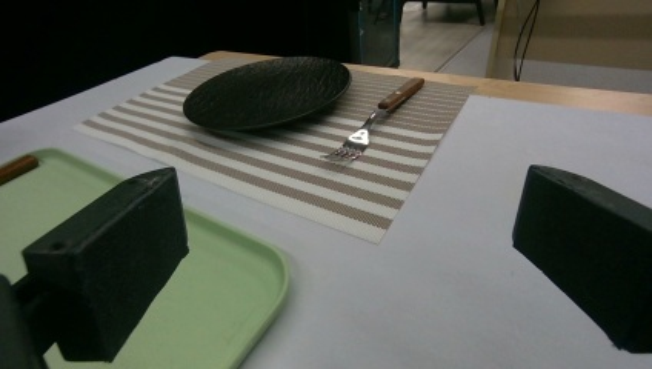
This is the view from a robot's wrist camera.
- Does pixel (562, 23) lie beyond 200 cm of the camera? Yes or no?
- No.
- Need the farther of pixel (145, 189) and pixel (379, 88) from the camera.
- Pixel (379, 88).
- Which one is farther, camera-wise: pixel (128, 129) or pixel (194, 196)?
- Pixel (128, 129).
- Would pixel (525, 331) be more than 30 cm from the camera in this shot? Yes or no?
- No.
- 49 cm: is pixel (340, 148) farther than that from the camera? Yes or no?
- No.
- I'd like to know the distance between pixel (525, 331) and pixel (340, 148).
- Roughly 20.8 cm.
